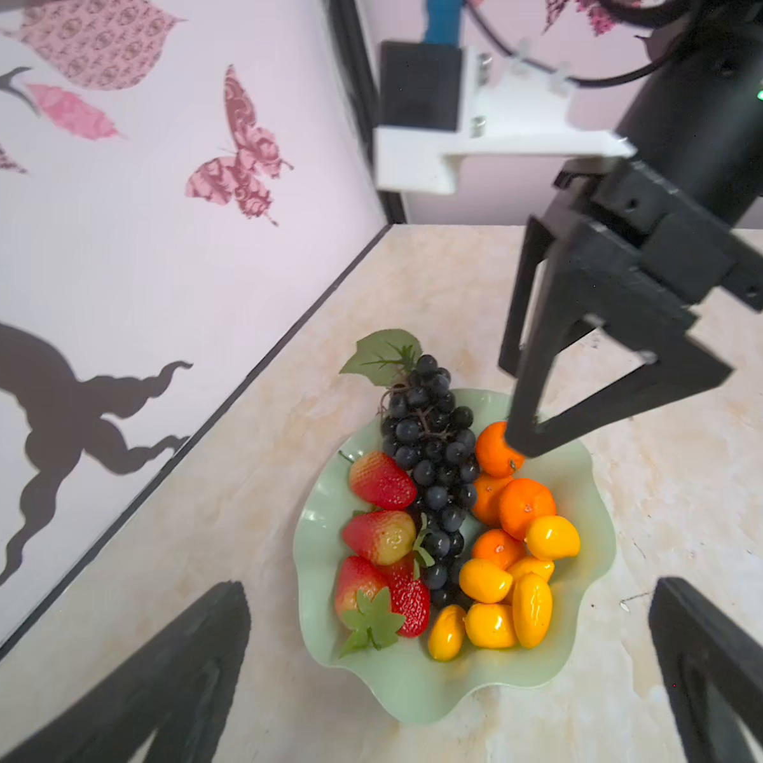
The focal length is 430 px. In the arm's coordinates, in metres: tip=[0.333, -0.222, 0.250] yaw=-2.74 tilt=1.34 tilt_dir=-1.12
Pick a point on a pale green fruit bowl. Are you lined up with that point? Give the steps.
Pale green fruit bowl: at (419, 687)
Where the gripper would land if lowered straight down: below the image
Error right in the image ≈ -0.056 m
Error up in the image ≈ 0.038 m
Image right, in the arm's axes = (cos(yaw), sin(yaw)) = (cos(-2.74), sin(-2.74)) = (-0.920, -0.391)
Image up, in the arm's axes = (-sin(yaw), cos(yaw)) = (0.391, -0.920)
Move = error right × image right + error up × image up = -0.056 × (-0.920, -0.391) + 0.038 × (0.391, -0.920) = (0.066, -0.013) m
New position = tip + move = (0.333, -0.222) + (0.066, -0.013) = (0.399, -0.235) m
Length of the move = √(0.066² + (-0.013)²) = 0.067 m
Lined up (within 0.02 m)? 0.067 ≥ 0.02, so no
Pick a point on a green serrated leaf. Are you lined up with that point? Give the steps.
Green serrated leaf: at (389, 351)
Where the gripper would land if lowered straight down: below the image
Error right in the image ≈ -0.071 m
Error up in the image ≈ 0.254 m
Image right, in the arm's axes = (cos(yaw), sin(yaw)) = (cos(-2.74), sin(-2.74)) = (-0.920, -0.391)
Image up, in the arm's axes = (-sin(yaw), cos(yaw)) = (0.391, -0.920)
Move = error right × image right + error up × image up = -0.071 × (-0.920, -0.391) + 0.254 × (0.391, -0.920) = (0.165, -0.206) m
New position = tip + move = (0.333, -0.222) + (0.165, -0.206) = (0.498, -0.428) m
Length of the move = √(0.165² + (-0.206)²) = 0.264 m
Lined up (within 0.02 m)? 0.264 ≥ 0.02, so no
